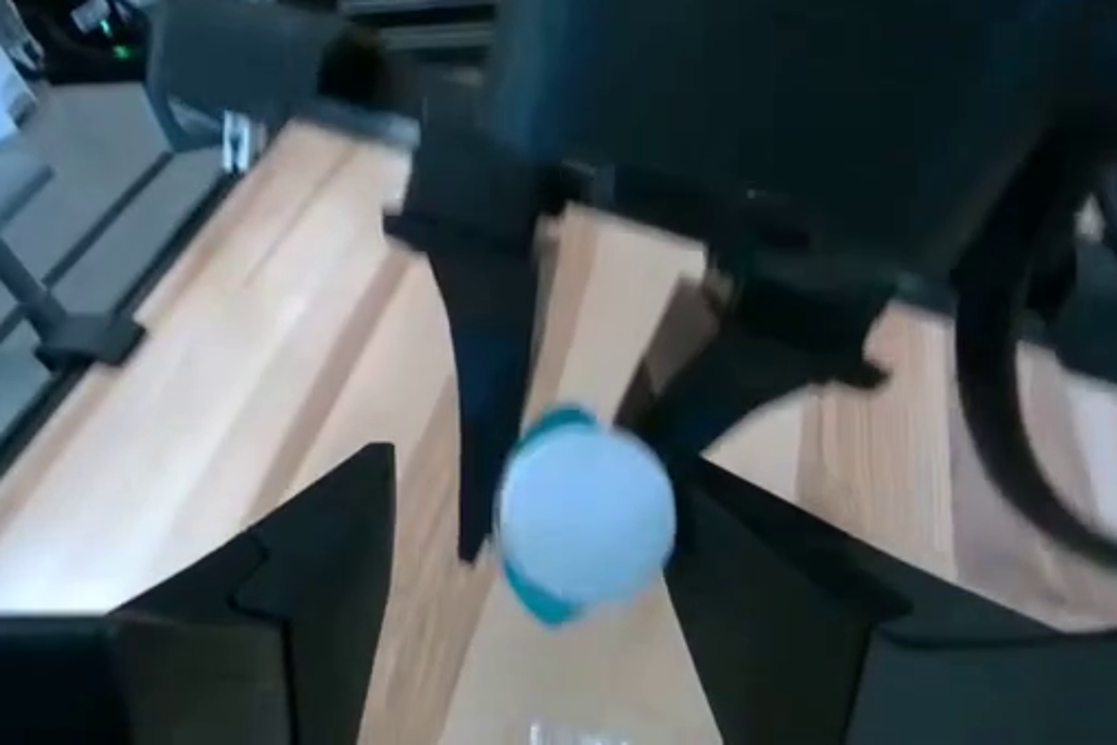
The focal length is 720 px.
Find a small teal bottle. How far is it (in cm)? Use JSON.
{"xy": [584, 503], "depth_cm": 9.1}
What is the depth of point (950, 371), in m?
0.244
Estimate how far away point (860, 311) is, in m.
0.116
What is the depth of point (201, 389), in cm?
32.8
